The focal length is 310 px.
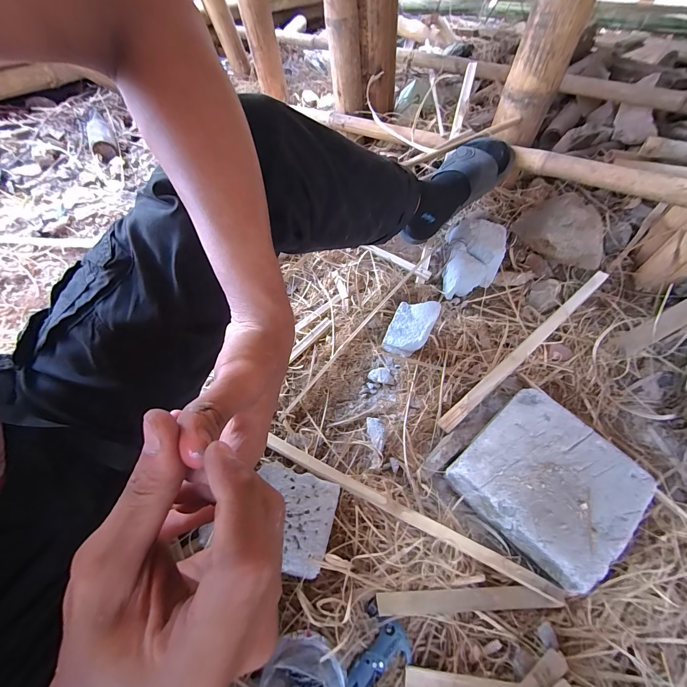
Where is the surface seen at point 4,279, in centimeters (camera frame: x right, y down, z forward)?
(-74.7, -14.0, 68.4)

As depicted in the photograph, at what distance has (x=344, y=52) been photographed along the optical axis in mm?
798

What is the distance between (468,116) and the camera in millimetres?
1014

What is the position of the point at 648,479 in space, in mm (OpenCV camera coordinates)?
(427, 191, 434)

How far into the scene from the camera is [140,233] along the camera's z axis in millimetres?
283

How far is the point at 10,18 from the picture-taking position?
0.565ft

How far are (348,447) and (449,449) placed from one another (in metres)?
0.166

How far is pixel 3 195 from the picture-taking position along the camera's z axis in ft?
2.850

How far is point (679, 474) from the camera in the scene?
1.694 ft

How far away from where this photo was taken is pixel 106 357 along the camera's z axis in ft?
1.024

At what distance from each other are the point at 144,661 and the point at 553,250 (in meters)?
0.856

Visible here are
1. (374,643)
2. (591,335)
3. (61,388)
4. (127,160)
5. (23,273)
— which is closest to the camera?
(61,388)

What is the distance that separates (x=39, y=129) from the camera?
1087 millimetres

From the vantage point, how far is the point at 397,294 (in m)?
0.679

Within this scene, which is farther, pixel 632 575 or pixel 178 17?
pixel 632 575

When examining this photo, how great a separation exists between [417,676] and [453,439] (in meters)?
0.281

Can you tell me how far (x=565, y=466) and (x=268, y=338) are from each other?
0.466 metres

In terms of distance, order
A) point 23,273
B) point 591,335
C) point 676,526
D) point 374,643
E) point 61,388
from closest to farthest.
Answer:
point 61,388
point 374,643
point 676,526
point 591,335
point 23,273

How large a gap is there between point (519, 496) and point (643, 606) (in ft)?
0.616

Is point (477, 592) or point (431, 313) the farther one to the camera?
point (431, 313)

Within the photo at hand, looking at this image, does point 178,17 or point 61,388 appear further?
point 61,388

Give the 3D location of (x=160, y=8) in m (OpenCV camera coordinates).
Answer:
(-0.124, -0.227, 0.210)

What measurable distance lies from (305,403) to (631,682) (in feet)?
1.733
